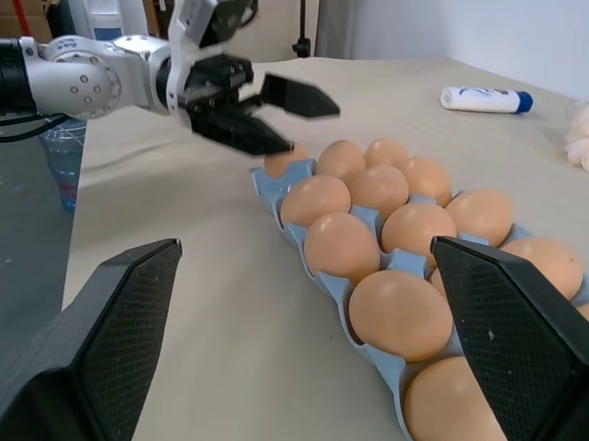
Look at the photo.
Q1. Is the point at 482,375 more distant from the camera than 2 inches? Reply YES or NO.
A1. YES.

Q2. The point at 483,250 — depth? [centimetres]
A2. Around 8.6 centimetres.

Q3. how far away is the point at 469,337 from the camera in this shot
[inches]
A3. Around 3.4 inches.

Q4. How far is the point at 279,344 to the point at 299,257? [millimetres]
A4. Around 75 millimetres.

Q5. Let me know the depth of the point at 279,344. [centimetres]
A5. Around 20.0 centimetres.

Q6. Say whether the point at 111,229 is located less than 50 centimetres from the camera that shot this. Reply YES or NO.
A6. YES.

